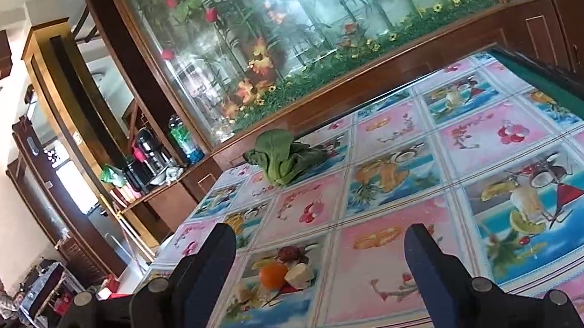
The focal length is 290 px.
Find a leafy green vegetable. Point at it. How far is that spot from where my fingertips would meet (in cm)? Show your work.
Where the fingertips would meet: at (322, 230), depth ≈ 12.9 cm
Leafy green vegetable: at (282, 158), depth ≈ 51.5 cm
Ahead = object depth - fingertip depth = 51.5 - 12.9 = 38.6 cm
Right of the fingertips ≈ -6.8 cm
Down from the fingertips ≈ -2.3 cm
Distance = √(ahead² + right² + down²) = √(38.6² + (-6.8)² + (-2.3)²) = 39.3 cm
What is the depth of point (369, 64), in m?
1.259
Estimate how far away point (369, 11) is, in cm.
123.7
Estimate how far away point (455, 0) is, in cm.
110.3
